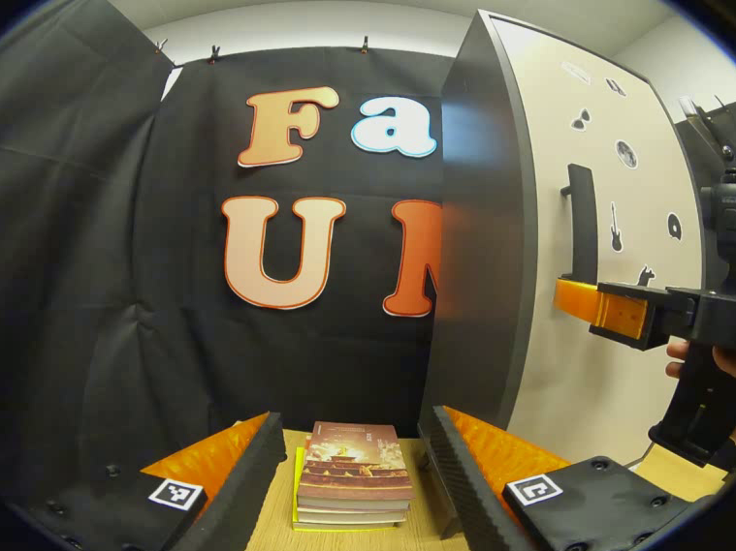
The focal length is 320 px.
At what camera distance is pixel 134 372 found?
24.84 inches

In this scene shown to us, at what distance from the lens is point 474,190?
418 mm

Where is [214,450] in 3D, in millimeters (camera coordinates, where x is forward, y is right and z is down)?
(96, -61, 82)

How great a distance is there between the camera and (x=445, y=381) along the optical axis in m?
0.48

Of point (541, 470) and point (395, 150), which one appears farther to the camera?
point (395, 150)

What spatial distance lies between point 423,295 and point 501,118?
45.7 cm

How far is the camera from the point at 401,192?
70.8 centimetres

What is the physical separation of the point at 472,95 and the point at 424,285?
0.45m

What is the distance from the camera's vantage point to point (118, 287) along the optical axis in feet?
2.06

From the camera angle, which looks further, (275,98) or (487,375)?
(275,98)

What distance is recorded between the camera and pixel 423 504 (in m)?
0.42

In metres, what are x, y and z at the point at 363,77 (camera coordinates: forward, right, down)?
(0.739, -0.005, -0.659)

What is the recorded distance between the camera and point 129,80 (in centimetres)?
53.0

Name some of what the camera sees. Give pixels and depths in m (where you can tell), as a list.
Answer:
- handle (583,223)
- dark cabinet (480,242): 0.392 m
- door (606,116)

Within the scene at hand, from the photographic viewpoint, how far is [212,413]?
715 millimetres

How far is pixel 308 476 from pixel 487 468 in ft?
1.32

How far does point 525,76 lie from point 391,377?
700mm

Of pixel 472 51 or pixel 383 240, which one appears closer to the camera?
pixel 472 51
